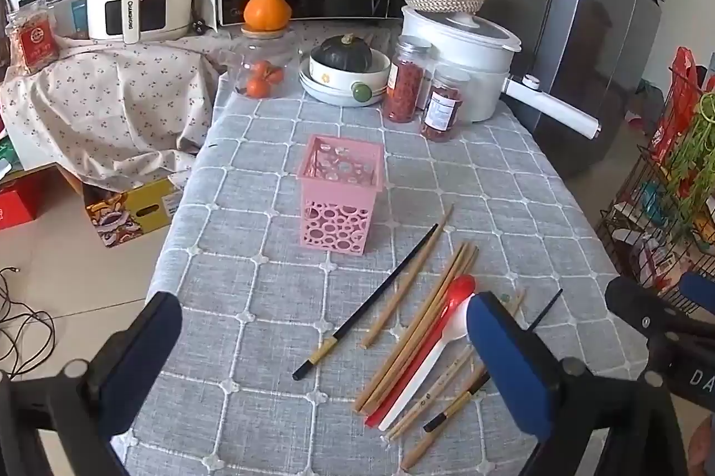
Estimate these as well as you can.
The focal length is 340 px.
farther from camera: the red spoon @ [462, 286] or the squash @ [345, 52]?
the squash

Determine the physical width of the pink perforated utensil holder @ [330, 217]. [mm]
67 mm

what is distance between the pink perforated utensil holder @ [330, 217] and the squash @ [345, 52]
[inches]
14.0 in

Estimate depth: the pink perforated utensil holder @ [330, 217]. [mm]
330 mm

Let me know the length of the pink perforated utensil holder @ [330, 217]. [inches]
4.6 in

